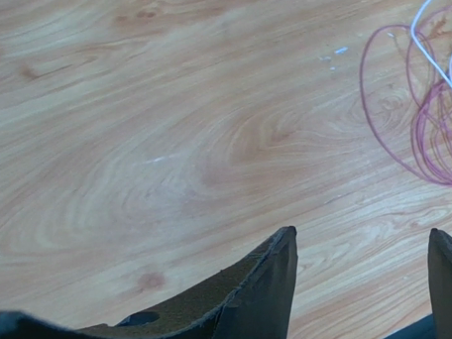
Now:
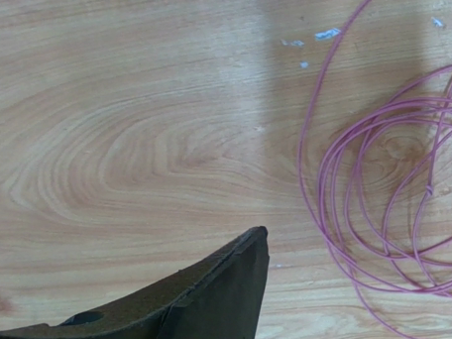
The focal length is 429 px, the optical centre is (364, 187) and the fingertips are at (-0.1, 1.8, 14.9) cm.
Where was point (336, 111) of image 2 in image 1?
[352, 90]
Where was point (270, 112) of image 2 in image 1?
[319, 97]
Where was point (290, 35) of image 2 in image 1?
[323, 54]
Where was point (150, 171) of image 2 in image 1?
[256, 149]
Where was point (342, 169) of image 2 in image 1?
[362, 123]
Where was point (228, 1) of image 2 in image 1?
[290, 43]
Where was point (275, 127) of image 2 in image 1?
[323, 106]
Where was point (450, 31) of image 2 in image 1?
[398, 37]
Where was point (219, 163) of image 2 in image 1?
[296, 134]
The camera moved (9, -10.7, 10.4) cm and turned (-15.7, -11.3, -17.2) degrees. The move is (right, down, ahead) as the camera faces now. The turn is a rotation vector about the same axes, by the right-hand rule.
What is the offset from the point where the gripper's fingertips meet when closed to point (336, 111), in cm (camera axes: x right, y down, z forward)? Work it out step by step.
In image 1: (352, 90)
Lens distortion: small
Corrected for the turn = (352, 90) rotated by (15.7, 11.3, 17.2) degrees = (493, -33)
Disparity in x = 493 - 336 = 157 px
Pixels from centre = 493 - 364 = 129 px
Depth = (focal length * move right - pixels from centre * move ahead) / disparity = (429 * 9 - 129 * 10.4) / 157 = (3861 - 1341.6) / 157 = 2519.4 / 157 = 16.0 cm
Right of the camera = (x - centre x) * depth / focal length = (336 - 364) * 16.0 / 429 = -1.0 cm
Down from the camera = (y - centre y) * depth / focal length = (111 - 187) * 16.0 / 429 = -2.8 cm
From the fingertips = (right, down, depth) - fingertips = (-1.0, -2.8, 16.0) - (-0.1, 1.8, 14.9) = (-0.9, -4.6, 1.1) cm
Would the fingertips close on that exact spot? no
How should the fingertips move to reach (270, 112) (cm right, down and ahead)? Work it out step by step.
In image 1: (319, 97)
Lens distortion: small
Corrected for the turn = (319, 97) rotated by (15.7, 11.3, 17.2) degrees = (454, -34)
Disparity in x = 454 - 270 = 184 px
Pixels from centre = 454 - 364 = 90 px
Depth = (focal length * move right - pixels from centre * move ahead) / disparity = (429 * 9 - 90 * 10.4) / 184 = (3861 - 936) / 184 = 2925 / 184 = 15.9 cm
Right of the camera = (x - centre x) * depth / focal length = (270 - 364) * 15.9 / 429 = -3.5 cm
Down from the camera = (y - centre y) * depth / focal length = (112 - 187) * 15.9 / 429 = -2.8 cm
From the fingertips = (right, down, depth) - fingertips = (-3.5, -2.8, 15.9) - (-0.1, 1.8, 14.9) = (-3.4, -4.6, 1.0) cm
Would the fingertips close on that exact spot? no
